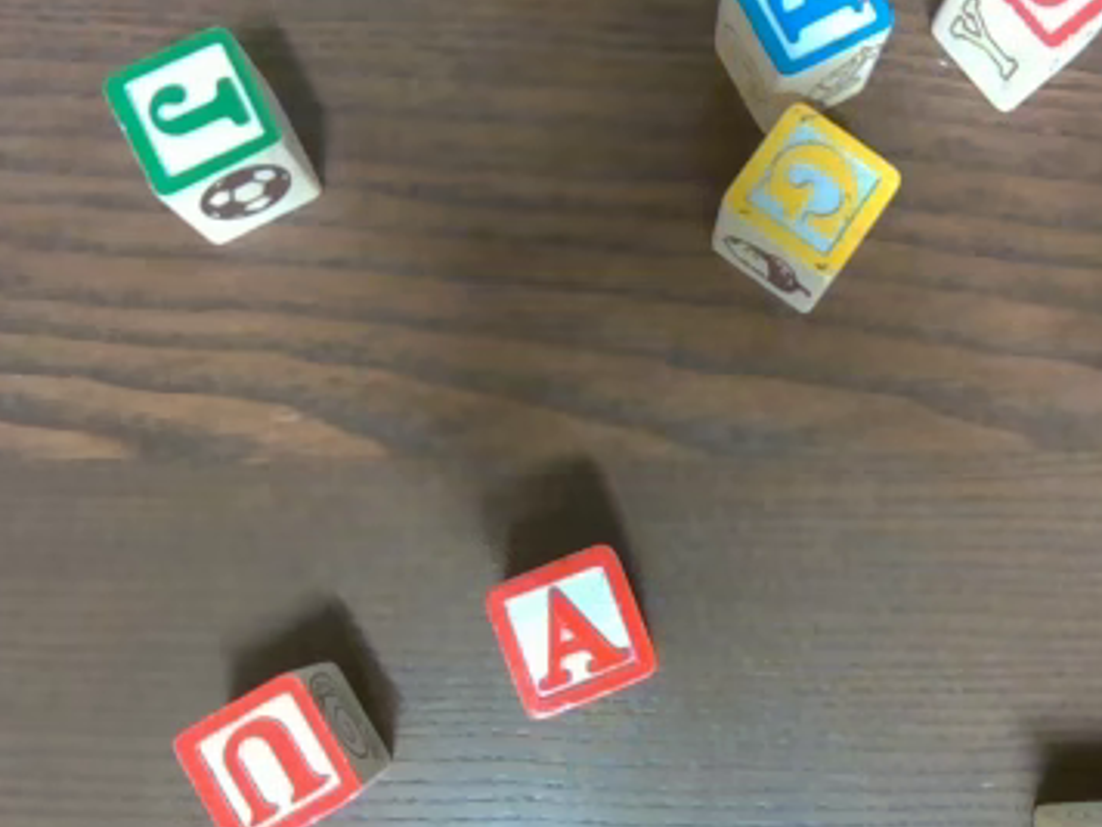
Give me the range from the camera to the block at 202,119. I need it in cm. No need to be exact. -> 22 centimeters
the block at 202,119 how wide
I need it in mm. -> 32 millimeters
